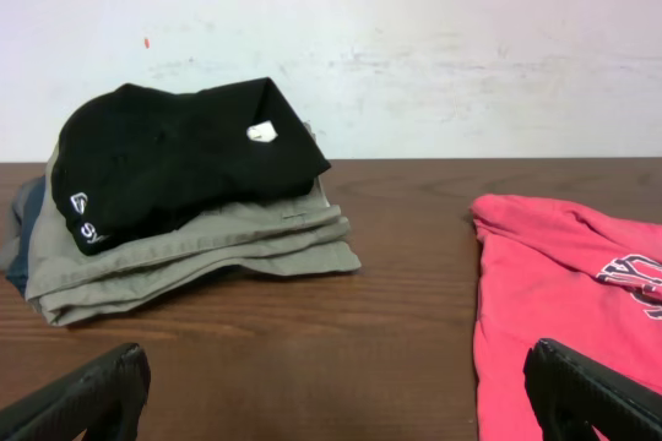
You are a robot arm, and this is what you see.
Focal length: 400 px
<question>left or right of the jaws: the black garment at <159, 157>
1: right
2: left</question>
<answer>2</answer>
<question>How far ahead of your fingertips is the T-shirt at <607, 283>, counting only the way the gripper faces?
1: 13.4 cm
2: 24.4 cm
3: 44.3 cm</question>
<answer>2</answer>
<question>Which way must you shift to be aligned with the T-shirt at <607, 283>: left or right?
1: right
2: left</question>
<answer>1</answer>
<question>Moving forward 40 cm along where it's aimed, does the hand stay short of the black garment at <159, 157>?
1: Yes
2: No</question>
<answer>2</answer>
<question>Please say distance from gripper finger tip until the khaki garment at <277, 238>.
1: 51.0 cm
2: 26.8 cm
3: 96.9 cm</question>
<answer>2</answer>
